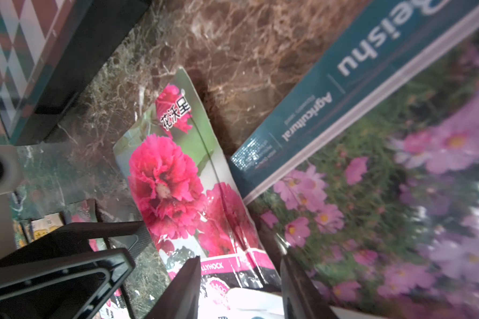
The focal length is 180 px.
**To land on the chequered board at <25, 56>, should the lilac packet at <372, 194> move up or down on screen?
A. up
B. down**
A

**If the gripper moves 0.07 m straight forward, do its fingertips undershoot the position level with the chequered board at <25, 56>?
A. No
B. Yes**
B

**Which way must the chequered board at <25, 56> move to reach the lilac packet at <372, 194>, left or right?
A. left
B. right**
B

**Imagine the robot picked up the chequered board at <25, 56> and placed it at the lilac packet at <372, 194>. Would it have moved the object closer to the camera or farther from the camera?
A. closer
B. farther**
A

